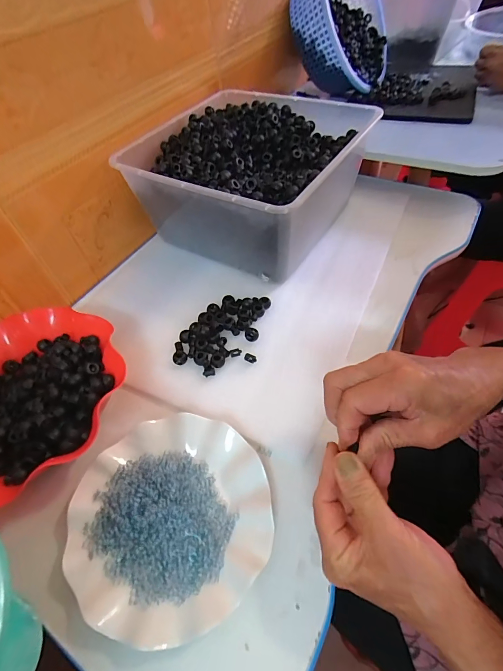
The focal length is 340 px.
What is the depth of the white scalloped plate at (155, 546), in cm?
31.2
